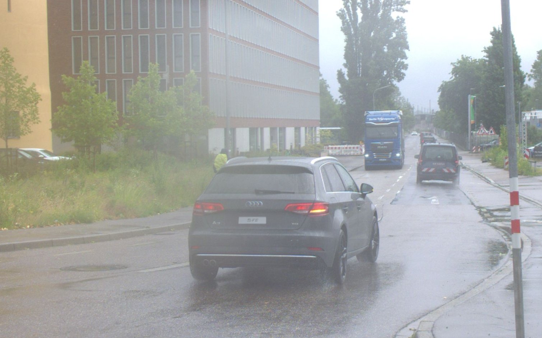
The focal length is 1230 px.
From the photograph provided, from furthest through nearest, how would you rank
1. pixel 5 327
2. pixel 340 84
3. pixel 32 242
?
1. pixel 32 242
2. pixel 5 327
3. pixel 340 84

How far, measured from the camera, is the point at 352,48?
8.79 meters

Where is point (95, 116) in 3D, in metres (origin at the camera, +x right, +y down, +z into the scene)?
(-8.08, -2.43, 56.57)

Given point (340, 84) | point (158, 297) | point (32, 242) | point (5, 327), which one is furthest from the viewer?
point (32, 242)

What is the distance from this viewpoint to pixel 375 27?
8.78 m

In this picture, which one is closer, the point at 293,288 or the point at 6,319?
the point at 6,319

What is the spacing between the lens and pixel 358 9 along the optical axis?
8789 mm

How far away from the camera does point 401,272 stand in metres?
8.78

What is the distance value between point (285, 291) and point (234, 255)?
2.14ft

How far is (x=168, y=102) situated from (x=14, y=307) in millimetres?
55645

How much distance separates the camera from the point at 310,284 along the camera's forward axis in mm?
13034

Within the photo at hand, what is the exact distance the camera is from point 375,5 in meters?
8.81

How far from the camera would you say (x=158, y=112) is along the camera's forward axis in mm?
66704

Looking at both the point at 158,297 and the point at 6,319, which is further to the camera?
the point at 158,297

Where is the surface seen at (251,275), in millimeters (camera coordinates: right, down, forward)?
(-200, 1126, 13007)

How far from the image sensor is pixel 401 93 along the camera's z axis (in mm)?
8797

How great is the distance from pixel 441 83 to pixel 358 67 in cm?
60

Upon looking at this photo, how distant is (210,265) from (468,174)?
3920 centimetres

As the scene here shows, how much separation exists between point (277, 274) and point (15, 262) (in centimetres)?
466

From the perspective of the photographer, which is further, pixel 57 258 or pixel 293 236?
pixel 57 258

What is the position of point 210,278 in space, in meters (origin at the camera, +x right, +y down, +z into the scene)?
(-0.66, 1.18, 13.34)

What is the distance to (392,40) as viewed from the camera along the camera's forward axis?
880 centimetres

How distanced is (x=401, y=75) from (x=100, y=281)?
5755mm
